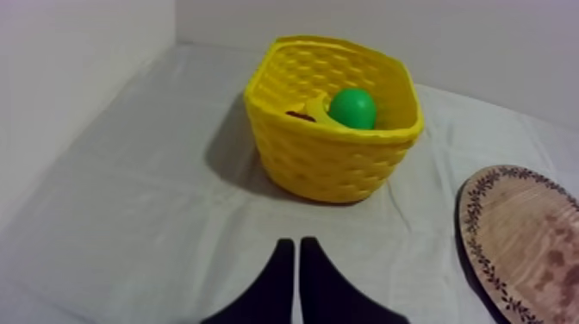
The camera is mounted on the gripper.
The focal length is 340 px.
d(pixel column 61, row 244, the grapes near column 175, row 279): not in view
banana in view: yes
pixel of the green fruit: column 352, row 109
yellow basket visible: yes
